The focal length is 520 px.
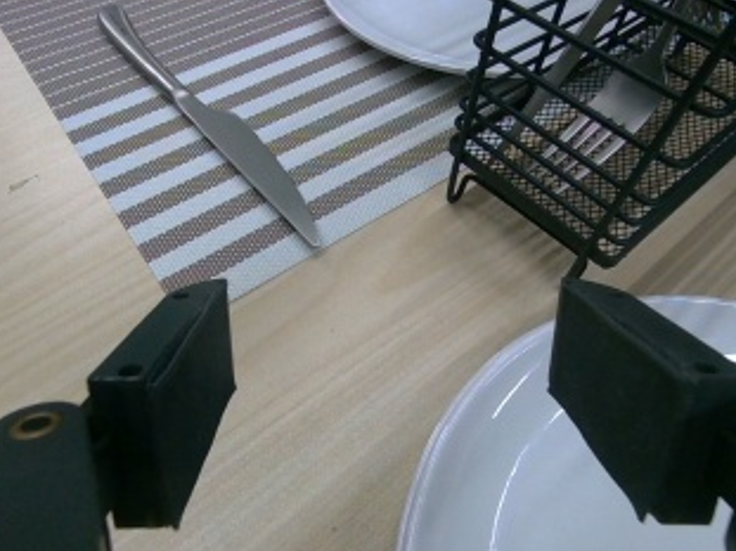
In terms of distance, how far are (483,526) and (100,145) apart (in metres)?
0.24

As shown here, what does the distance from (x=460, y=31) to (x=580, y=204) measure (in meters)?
0.16

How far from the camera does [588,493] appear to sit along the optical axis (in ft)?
0.53

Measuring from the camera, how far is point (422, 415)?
179mm

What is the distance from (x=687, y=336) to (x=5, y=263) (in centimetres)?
24.0

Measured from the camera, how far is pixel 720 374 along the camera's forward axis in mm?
67

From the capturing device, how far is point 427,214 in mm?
231

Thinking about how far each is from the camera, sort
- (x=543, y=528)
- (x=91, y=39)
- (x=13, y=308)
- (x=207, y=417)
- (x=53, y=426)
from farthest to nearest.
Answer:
(x=91, y=39) > (x=13, y=308) > (x=543, y=528) > (x=207, y=417) > (x=53, y=426)

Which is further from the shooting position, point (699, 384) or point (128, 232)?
point (128, 232)

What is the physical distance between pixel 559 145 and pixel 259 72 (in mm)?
187

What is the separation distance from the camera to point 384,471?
168 mm

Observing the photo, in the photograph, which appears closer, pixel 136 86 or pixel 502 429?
pixel 502 429

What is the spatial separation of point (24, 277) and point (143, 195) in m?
0.06

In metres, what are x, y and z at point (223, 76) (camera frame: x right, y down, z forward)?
(-0.081, -0.111, 0.285)

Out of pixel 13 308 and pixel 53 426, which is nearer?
pixel 53 426

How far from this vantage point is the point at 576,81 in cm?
25.4

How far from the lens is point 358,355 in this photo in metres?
0.19

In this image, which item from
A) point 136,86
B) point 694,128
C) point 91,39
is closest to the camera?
point 694,128

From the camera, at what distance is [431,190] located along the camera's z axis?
9.41 inches

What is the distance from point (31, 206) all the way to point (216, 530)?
0.553 ft

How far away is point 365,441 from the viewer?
0.568 feet

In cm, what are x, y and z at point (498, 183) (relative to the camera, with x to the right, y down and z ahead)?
(5.0, -3.6, 20.1)

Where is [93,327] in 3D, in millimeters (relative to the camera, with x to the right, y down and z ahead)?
(-106, 20, 194)
